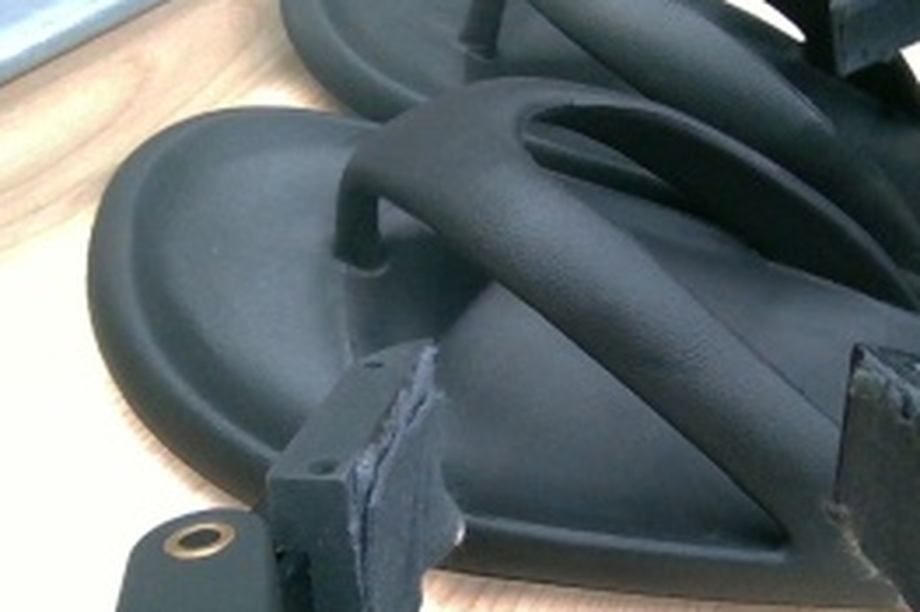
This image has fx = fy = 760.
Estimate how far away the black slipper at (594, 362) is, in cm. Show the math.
Physical span ≈ 11.8 cm
Endpoints: (567, 583), (627, 101)
Span in pixels = sqrt((627 - 567)^2 + (583 - 101)^2) = 486 px
Distance from the camera = focal length * physical span / span in pixels = 760 * 11.8 / 486 = 18.5 cm
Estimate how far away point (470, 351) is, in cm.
18.5
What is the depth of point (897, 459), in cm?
9.2
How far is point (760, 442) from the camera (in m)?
0.166
